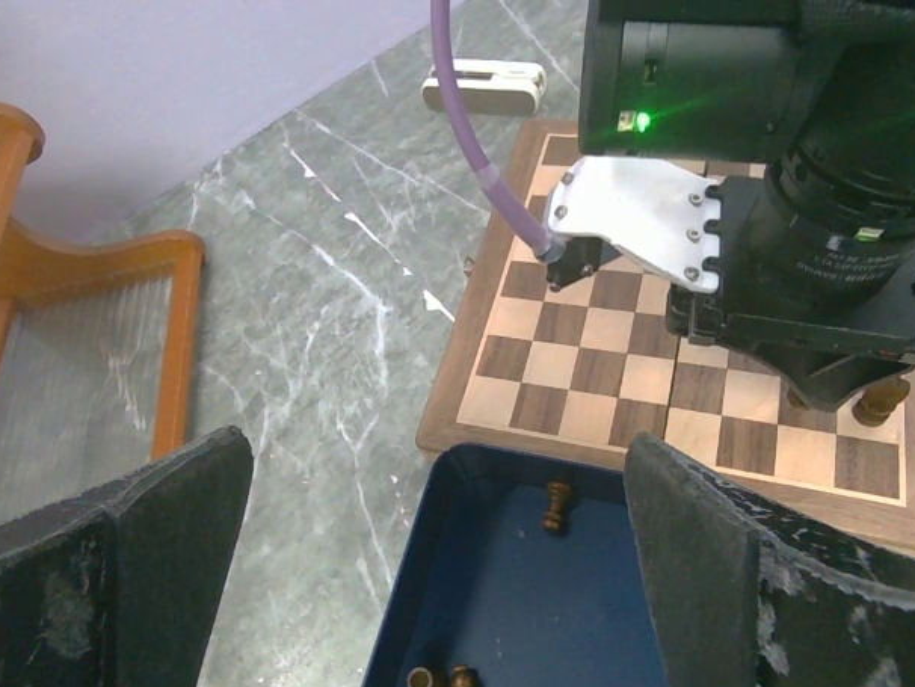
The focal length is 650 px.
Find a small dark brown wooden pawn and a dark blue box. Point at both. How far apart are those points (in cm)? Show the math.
Small dark brown wooden pawn: pixel (559, 491), depth ≈ 37.4 cm
Dark blue box: pixel (518, 600), depth ≈ 36.3 cm
Gap in the image plane ≈ 6.3 cm
Depth gap = 37.4 − 36.3 = 1.1 cm
Total distance = √(gap in the image plane² + depth gap²) = √(6.3² + 1.1²) = 6.4 cm
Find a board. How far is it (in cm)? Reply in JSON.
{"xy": [568, 376], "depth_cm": 40.0}
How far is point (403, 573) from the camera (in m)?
0.330
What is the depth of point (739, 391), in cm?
37.3
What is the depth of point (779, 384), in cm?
37.1
